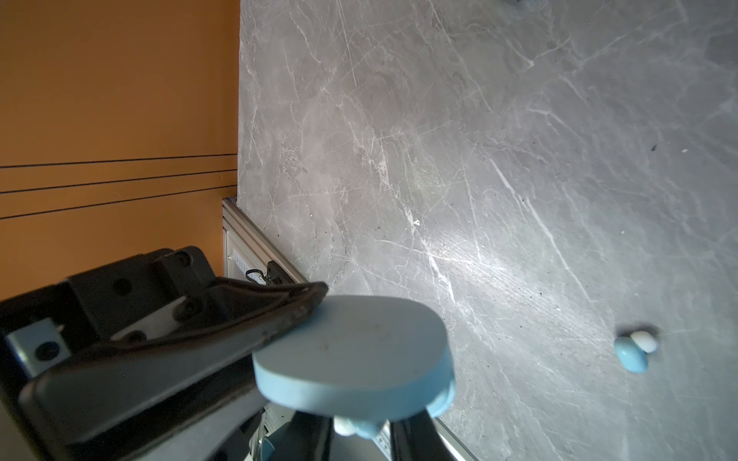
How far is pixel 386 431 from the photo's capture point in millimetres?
385

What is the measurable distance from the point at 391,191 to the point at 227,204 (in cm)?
46.3

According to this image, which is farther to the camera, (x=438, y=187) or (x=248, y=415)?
(x=438, y=187)

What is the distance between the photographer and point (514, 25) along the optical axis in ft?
0.613

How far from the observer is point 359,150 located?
0.306 m

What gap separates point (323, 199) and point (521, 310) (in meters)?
0.262

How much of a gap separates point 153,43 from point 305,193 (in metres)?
0.324

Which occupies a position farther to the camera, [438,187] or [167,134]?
[167,134]

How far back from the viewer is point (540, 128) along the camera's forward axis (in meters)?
0.190

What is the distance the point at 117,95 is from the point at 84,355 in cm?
49.1

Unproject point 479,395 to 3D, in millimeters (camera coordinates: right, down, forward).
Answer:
(124, 170, 271)

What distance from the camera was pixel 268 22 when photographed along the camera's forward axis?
36.6cm

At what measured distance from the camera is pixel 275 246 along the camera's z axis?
48.9 centimetres

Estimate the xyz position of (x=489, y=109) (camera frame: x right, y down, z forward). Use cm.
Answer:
(10.4, -8.6, 20.9)

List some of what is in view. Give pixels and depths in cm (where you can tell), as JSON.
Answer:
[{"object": "blue charging case", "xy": [351, 350], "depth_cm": 6.7}, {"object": "counter", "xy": [439, 160], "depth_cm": 24.5}, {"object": "blue earbud", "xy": [359, 427]}]

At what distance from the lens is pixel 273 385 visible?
2.59 inches

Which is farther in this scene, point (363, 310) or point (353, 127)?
point (353, 127)

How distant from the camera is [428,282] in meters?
0.283
